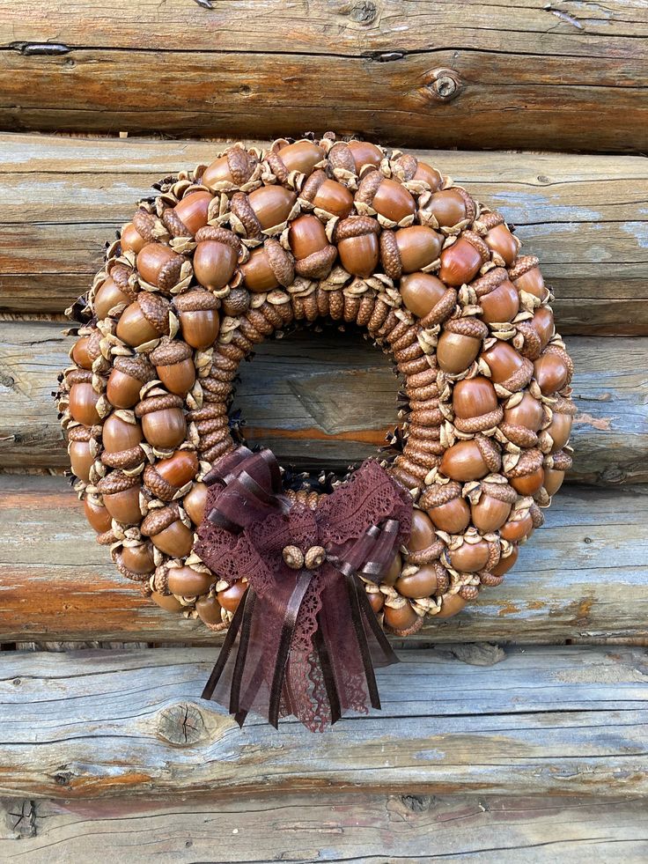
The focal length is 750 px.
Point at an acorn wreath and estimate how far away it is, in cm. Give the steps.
Pixel: (243, 498)
Edge pixels: (296, 714), (331, 133)
Span in pixels = √((331 − 296)² + (714 − 133)²) = 582 px
Real span ≈ 29.6 cm
Depth = focal length × real span ÷ span in pixels = 750 × 29.6 ÷ 582 = 38.1 cm
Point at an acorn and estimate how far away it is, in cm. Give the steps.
Pixel: (215, 256)
Edge pixels: (212, 290), (218, 227)
Span in pixels = √((218 − 212)² + (290 − 227)²) = 63 px
Real span ≈ 3.1 cm
Depth = focal length × real span ÷ span in pixels = 750 × 3.1 ÷ 63 = 36.9 cm
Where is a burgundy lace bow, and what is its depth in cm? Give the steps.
Pixel: (301, 606)
Edge pixels: (267, 450), (309, 727)
Span in pixels = √((309 − 267)² + (727 − 450)²) = 280 px
Real span ≈ 14.0 cm
Depth = focal length × real span ÷ span in pixels = 750 × 14.0 ÷ 280 = 37.5 cm
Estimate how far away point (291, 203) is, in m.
0.370
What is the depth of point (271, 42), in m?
0.436
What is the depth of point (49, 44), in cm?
43.3
